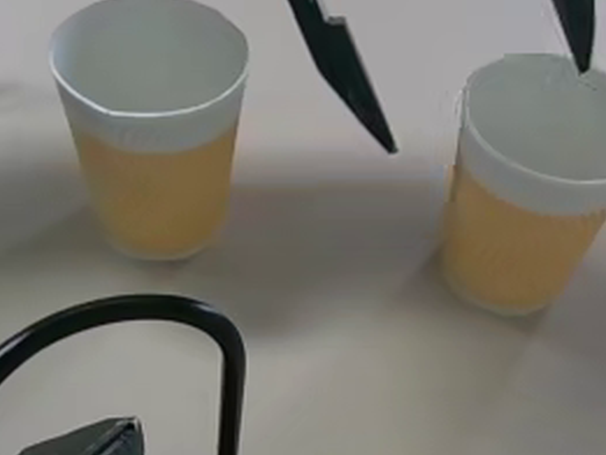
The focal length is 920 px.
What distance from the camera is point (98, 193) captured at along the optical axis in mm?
369

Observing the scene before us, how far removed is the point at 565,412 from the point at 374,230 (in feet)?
0.377

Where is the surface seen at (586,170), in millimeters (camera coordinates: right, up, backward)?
(114, 22, -376)

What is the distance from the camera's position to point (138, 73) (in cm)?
37.2

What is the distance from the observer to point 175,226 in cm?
37.4

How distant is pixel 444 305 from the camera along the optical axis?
1.273 feet

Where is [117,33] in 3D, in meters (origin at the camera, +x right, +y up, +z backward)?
(-0.072, 0.074, -0.366)

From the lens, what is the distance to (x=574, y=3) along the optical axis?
0.332m

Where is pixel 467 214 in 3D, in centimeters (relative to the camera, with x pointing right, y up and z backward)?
(6.5, 0.4, -36.6)

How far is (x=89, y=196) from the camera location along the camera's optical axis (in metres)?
0.383

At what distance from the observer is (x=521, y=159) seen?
0.386 metres

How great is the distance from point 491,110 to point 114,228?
6.25 inches

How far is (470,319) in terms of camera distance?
0.384 meters

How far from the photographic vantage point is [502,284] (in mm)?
377

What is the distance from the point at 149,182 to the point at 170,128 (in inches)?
1.13

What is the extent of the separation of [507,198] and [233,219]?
124 mm
